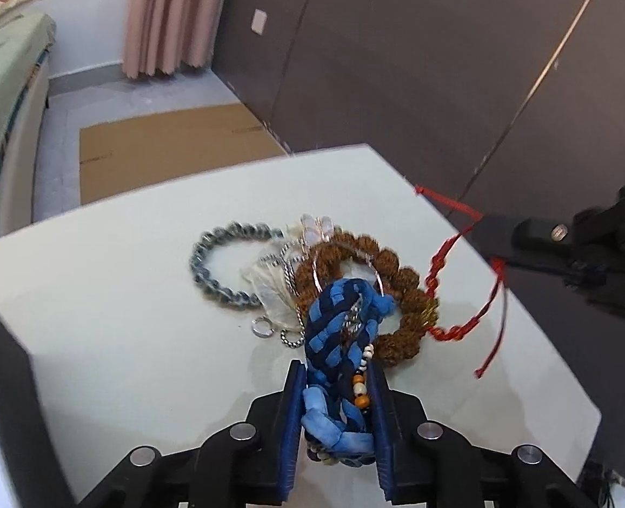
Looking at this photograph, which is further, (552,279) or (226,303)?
(552,279)

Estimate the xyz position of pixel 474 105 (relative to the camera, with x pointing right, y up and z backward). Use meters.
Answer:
(0.313, 0.304, -0.557)

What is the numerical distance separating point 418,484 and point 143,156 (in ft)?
3.616

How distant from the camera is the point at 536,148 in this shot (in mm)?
481

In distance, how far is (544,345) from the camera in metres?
0.227

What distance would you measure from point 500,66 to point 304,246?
571mm

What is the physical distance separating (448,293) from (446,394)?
0.083 m

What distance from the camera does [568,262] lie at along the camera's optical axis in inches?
3.94

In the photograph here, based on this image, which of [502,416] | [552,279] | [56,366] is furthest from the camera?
[552,279]

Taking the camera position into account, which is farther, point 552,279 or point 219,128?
point 219,128

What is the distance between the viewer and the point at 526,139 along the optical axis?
0.493 m

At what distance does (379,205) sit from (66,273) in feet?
0.811

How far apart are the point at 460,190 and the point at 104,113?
1.285 metres

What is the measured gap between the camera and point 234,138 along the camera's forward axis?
3.636 ft

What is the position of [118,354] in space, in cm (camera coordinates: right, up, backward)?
(-10.3, -5.0, -14.7)

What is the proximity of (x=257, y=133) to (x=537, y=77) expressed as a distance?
0.949m

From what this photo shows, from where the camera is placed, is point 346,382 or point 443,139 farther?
point 443,139

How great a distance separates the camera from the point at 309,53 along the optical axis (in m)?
0.896

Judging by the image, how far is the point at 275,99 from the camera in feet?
3.618

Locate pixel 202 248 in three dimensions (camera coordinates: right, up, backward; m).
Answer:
(-0.068, 0.004, -0.199)

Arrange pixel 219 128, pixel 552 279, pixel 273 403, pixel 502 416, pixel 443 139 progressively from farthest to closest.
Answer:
1. pixel 219 128
2. pixel 443 139
3. pixel 552 279
4. pixel 502 416
5. pixel 273 403

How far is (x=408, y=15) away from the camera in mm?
598

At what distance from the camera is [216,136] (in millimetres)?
1094
